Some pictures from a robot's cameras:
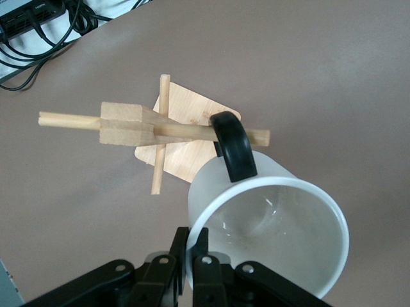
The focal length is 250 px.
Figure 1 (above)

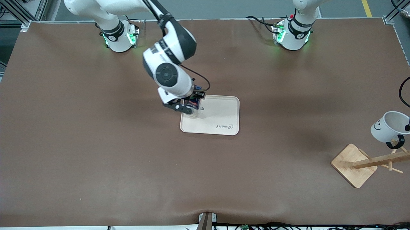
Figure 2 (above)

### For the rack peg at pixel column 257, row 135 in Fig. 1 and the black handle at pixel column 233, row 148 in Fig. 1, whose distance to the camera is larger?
The rack peg

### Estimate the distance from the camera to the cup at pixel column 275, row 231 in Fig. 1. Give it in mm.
213 millimeters

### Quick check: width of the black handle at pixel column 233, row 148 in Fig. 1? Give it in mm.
16 millimeters

